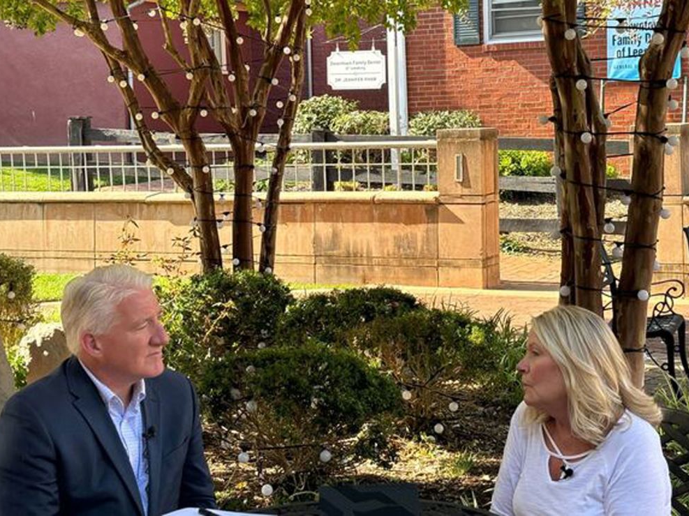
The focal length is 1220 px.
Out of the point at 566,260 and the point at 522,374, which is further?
the point at 566,260

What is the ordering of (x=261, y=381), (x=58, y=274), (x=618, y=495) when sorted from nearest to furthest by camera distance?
(x=618, y=495)
(x=261, y=381)
(x=58, y=274)

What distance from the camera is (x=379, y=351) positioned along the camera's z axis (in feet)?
21.7

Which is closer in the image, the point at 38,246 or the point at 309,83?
the point at 38,246

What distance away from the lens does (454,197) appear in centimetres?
1228

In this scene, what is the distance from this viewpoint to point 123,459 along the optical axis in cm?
320

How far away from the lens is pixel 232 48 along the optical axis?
348 inches

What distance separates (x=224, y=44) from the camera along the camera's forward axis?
2218 cm

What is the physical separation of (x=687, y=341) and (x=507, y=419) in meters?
3.36

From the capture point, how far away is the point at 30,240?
47.2ft

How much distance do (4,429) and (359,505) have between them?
944 mm

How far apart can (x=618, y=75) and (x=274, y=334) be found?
38.7 ft

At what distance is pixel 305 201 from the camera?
1311 centimetres

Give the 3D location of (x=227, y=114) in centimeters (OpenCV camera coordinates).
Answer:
(-84, -103, 877)

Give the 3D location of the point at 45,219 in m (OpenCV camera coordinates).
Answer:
(-3.48, -0.44, 14.27)

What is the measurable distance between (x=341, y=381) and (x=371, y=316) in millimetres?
2003

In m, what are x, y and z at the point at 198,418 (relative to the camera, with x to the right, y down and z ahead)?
(-0.42, 0.47, 3.54)

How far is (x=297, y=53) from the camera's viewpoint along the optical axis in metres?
9.29

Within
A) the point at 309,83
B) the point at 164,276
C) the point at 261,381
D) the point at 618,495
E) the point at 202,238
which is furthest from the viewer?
the point at 309,83

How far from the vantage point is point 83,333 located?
3.26 metres

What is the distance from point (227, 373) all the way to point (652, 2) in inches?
524

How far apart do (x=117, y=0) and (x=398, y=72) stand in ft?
37.7

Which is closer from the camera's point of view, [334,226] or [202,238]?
[202,238]
